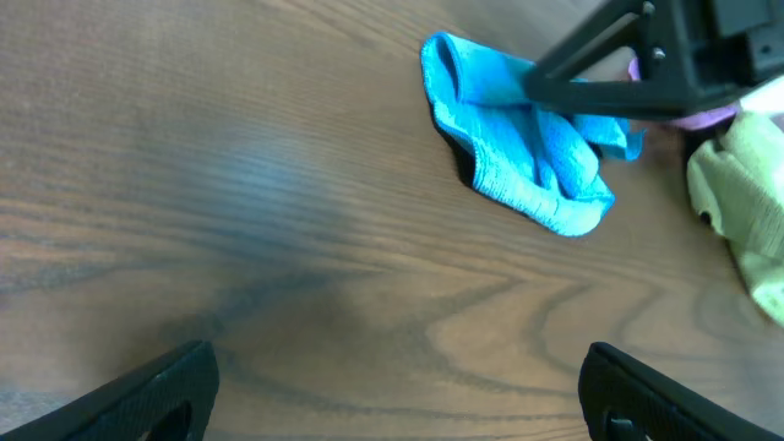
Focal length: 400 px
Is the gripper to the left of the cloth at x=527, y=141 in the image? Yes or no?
Yes

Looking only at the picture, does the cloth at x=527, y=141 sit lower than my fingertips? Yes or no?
No

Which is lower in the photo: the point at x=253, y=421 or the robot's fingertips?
The point at x=253, y=421

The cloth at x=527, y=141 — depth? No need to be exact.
35 cm

